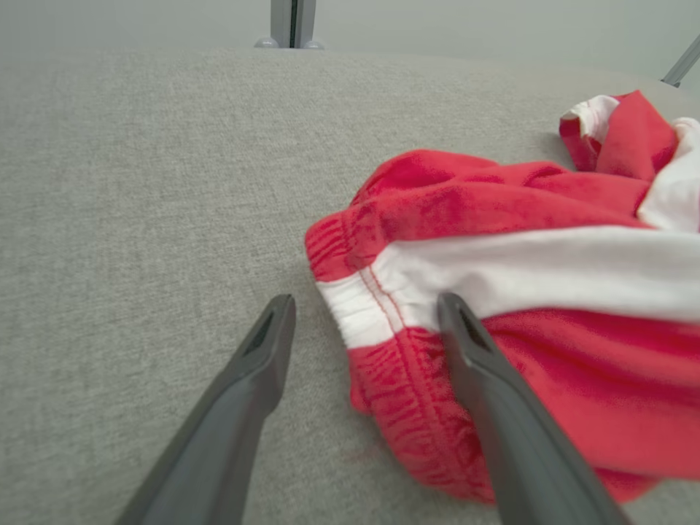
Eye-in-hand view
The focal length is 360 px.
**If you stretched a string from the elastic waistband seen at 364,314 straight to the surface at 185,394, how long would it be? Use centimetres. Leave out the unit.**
5.6

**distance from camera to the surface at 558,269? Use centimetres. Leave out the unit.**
9.3

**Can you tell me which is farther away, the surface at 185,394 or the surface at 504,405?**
surface at 185,394

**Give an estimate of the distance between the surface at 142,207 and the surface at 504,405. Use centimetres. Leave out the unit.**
14.2

